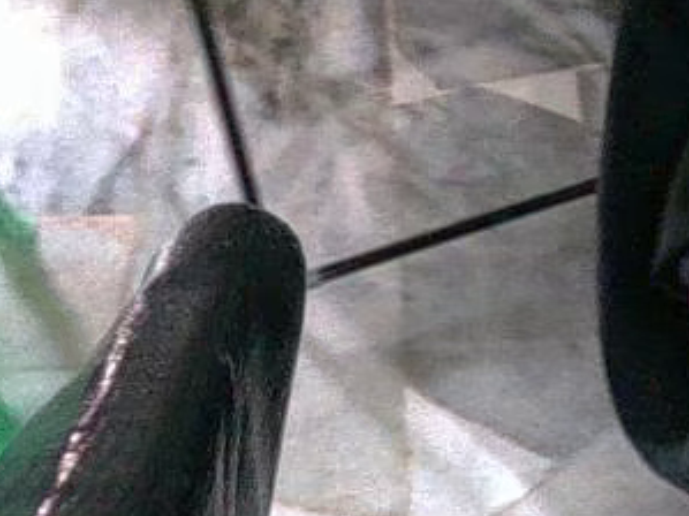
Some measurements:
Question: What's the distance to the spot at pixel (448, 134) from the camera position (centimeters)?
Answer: 113.3 centimeters

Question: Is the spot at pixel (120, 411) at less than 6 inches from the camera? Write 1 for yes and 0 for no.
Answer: 1

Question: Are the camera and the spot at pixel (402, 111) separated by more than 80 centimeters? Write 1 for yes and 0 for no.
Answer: 1

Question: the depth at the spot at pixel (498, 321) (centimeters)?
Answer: 96.5 centimeters

